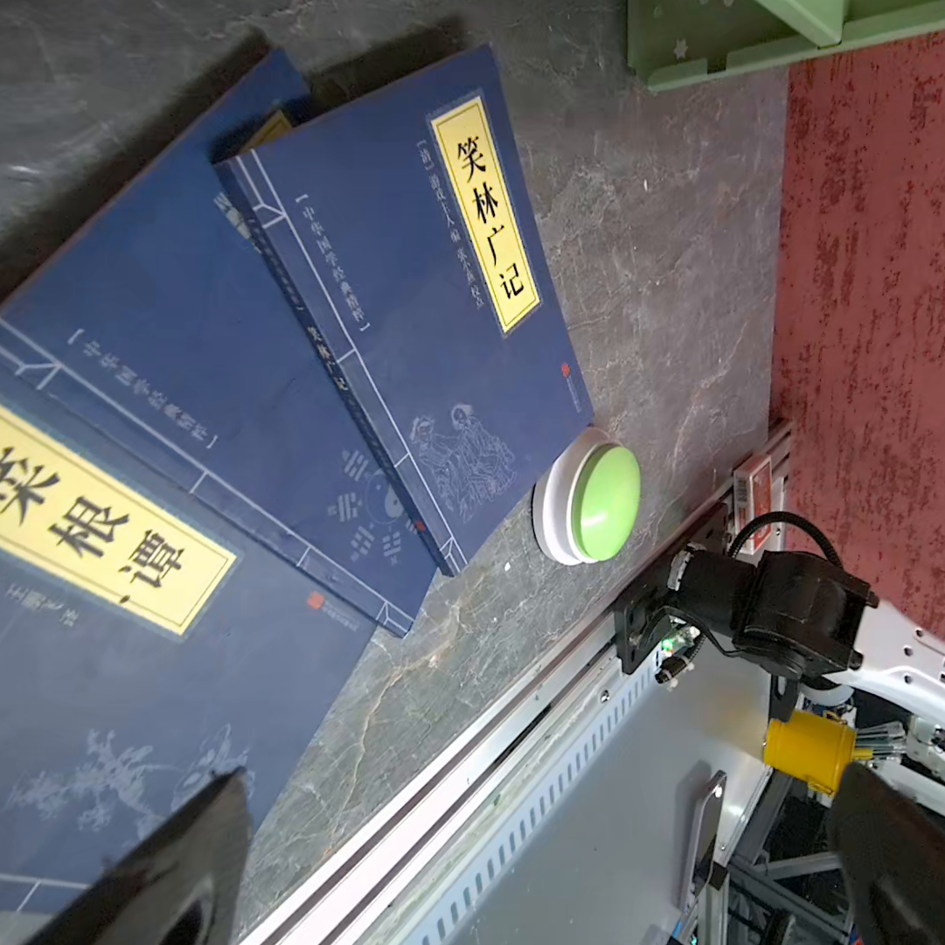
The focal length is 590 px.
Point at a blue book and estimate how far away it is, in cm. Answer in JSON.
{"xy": [382, 201], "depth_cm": 22.8}
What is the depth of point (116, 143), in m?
0.179
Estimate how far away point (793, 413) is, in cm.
74.5
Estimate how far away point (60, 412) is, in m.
0.167
